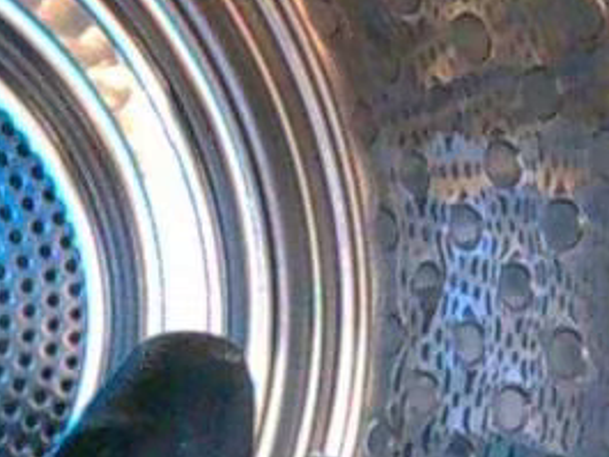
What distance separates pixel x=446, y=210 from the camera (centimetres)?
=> approximately 48.3 cm
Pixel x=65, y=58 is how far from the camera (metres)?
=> approximately 0.519 m
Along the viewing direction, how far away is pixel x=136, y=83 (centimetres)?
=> approximately 52.7 cm
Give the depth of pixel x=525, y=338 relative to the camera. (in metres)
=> approximately 0.438 m
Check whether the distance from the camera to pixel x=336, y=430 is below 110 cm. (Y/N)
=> Y
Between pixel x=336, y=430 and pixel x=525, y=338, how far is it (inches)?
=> approximately 5.5 in
